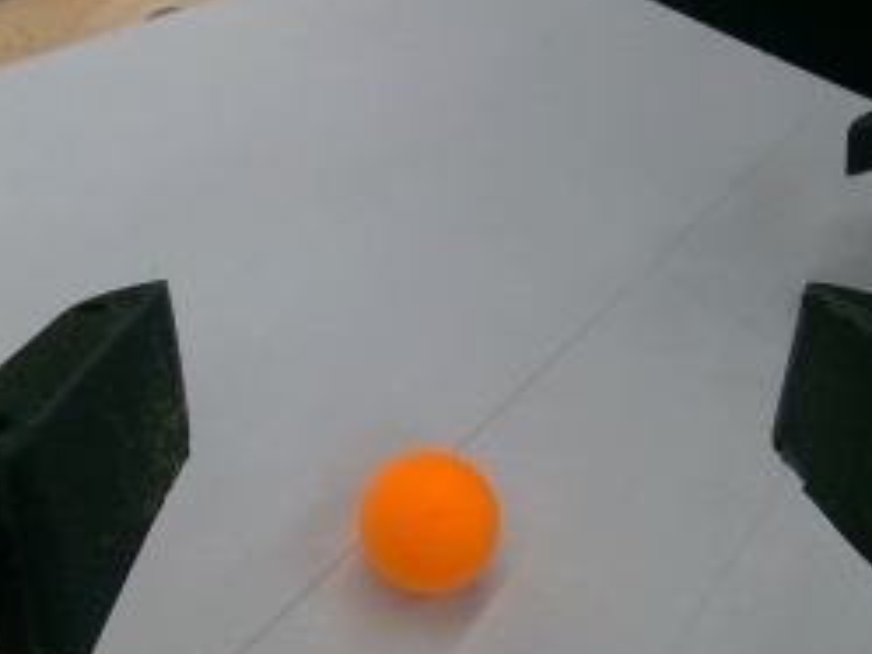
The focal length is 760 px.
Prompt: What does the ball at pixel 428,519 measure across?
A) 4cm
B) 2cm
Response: A

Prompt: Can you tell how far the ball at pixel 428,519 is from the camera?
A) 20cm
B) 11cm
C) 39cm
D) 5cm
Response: A

